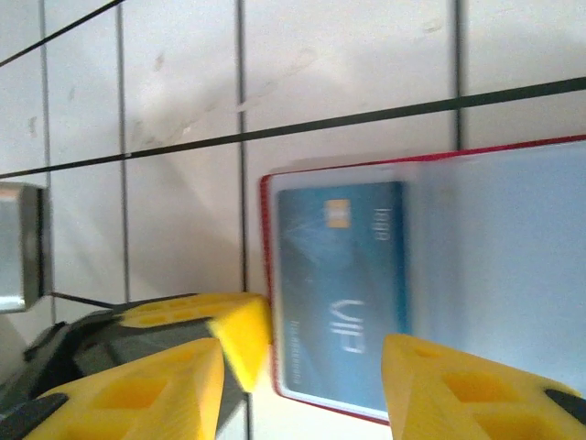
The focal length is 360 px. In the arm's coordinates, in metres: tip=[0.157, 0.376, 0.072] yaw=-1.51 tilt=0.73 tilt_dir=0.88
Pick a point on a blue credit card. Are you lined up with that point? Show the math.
Blue credit card: at (341, 234)
Where the gripper would land if lowered straight down: (373, 315)
Error right in the image ~ -0.011 m
Error up in the image ~ 0.031 m
Image right, in the arm's axes = (cos(yaw), sin(yaw)) = (cos(-1.51), sin(-1.51)) = (0.061, -0.998)
Image up, in the arm's axes = (-sin(yaw), cos(yaw)) = (0.998, 0.061)
Move = error right * image right + error up * image up = -0.011 * (0.061, -0.998) + 0.031 * (0.998, 0.061) = (0.030, 0.013) m
Target = tip + move = (0.157, 0.376) + (0.030, 0.013) = (0.187, 0.389) m
Length of the move = sqrt(0.030**2 + 0.013**2) = 0.033 m
Lined up (within 0.02 m)? 0.033 >= 0.02, so no
